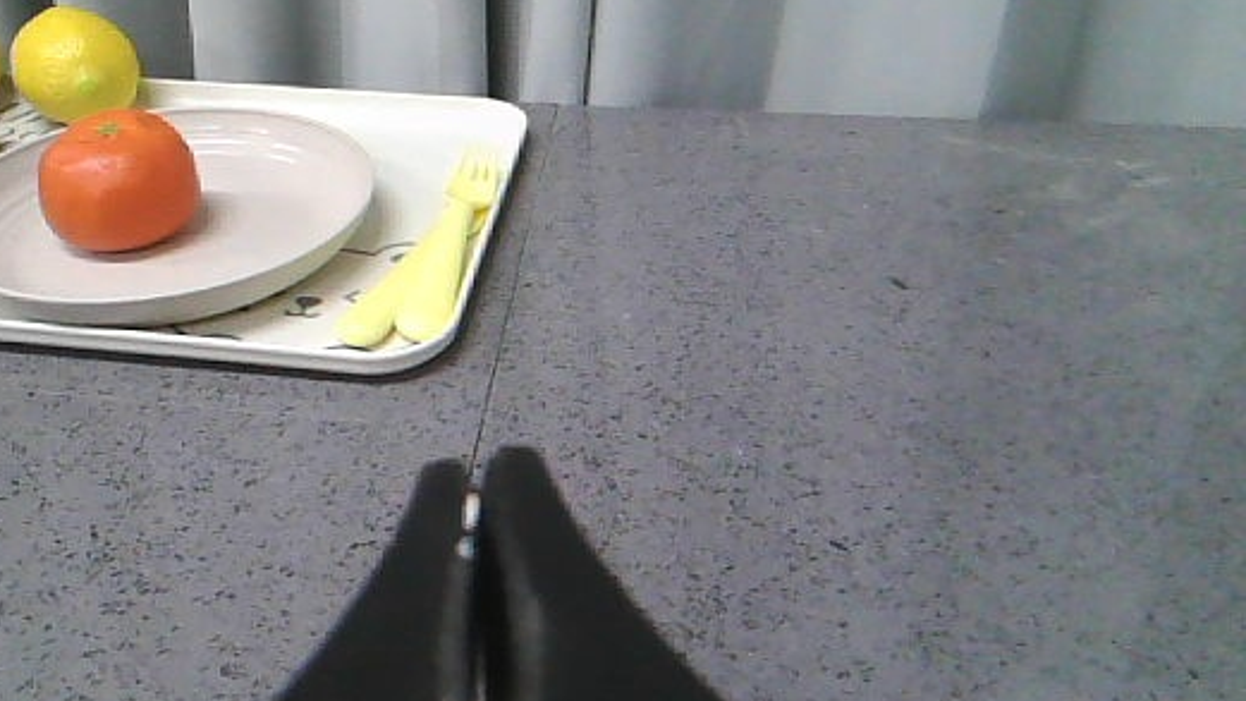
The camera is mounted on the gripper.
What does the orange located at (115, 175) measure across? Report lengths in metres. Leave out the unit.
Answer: 0.068
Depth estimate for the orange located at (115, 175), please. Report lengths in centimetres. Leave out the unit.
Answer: 51.5
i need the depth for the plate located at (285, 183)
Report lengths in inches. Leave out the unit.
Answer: 24.2
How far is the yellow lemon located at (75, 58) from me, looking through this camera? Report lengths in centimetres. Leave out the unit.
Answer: 64.1
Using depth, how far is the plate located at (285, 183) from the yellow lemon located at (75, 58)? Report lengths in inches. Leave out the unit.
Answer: 5.5
